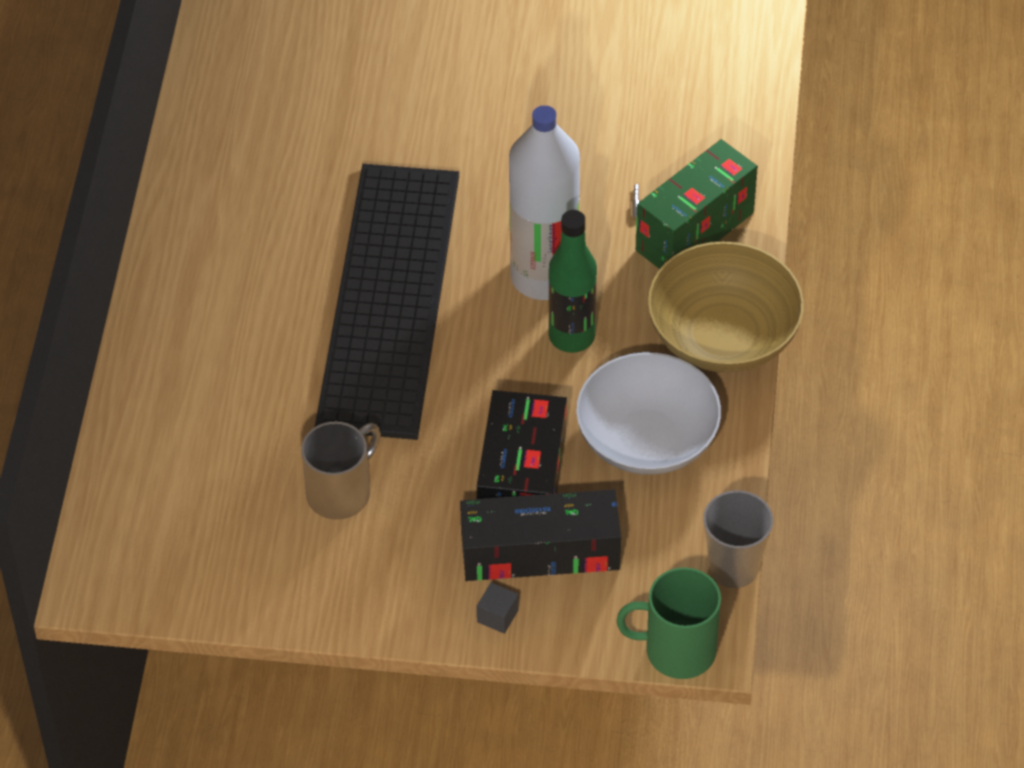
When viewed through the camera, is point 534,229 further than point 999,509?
No

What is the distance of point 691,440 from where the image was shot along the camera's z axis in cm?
404.5

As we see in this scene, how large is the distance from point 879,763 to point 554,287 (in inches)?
37.56

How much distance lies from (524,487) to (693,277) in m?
0.421

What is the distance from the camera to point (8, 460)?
147.97 inches

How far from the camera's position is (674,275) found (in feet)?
13.655

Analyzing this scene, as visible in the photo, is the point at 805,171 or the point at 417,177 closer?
the point at 417,177

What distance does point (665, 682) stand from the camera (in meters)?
3.847

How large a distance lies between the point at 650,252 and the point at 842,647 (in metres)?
0.783

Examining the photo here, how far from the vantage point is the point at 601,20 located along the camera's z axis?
14.710ft

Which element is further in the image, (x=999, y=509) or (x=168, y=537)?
(x=999, y=509)

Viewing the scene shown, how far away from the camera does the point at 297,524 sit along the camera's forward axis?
3.985m

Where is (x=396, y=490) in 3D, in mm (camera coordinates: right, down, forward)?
(-143, 132, 4015)

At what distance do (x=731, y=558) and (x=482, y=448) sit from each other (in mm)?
377

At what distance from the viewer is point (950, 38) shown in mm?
5389

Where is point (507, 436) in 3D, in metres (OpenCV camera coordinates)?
(-0.006, 0.064, 3.977)

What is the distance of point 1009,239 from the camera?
16.837 feet
